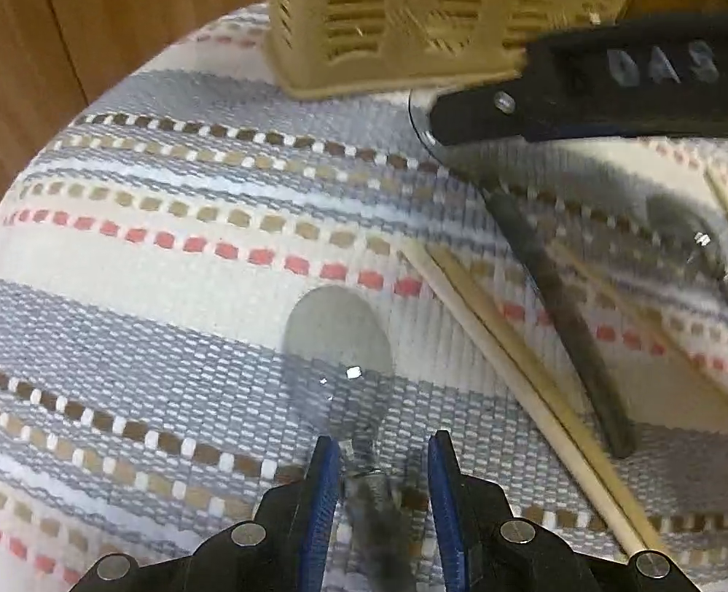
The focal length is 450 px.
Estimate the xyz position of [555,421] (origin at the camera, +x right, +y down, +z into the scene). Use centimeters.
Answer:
(6.3, 4.0, 13.4)

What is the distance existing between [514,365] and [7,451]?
18.4 cm

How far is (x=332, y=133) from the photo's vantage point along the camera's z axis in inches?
7.16

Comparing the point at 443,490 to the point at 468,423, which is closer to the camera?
the point at 443,490

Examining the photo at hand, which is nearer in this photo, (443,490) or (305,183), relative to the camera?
(443,490)

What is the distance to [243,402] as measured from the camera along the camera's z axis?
133 mm

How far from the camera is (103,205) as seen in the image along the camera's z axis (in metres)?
0.159

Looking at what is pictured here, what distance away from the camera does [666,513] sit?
0.122 meters

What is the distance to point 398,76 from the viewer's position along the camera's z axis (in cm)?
19.1

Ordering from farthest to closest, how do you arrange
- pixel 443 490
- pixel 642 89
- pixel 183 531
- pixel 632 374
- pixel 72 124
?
1. pixel 72 124
2. pixel 632 374
3. pixel 183 531
4. pixel 443 490
5. pixel 642 89

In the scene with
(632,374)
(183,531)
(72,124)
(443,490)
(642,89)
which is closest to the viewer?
(642,89)

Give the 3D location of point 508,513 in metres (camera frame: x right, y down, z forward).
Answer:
(0.030, 0.045, 0.082)

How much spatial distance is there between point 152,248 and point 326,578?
127 mm

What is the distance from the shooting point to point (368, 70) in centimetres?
18.4

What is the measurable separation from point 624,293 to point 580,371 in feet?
0.143

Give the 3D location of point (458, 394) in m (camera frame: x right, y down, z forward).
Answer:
(0.030, 0.031, 0.138)

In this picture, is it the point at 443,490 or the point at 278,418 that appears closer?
the point at 443,490

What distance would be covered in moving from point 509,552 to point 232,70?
225 mm

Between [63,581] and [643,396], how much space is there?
0.217 meters

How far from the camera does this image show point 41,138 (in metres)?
0.355

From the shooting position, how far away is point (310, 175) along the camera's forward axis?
0.561 feet

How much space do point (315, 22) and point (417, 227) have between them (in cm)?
9.4

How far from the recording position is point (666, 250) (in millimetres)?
172
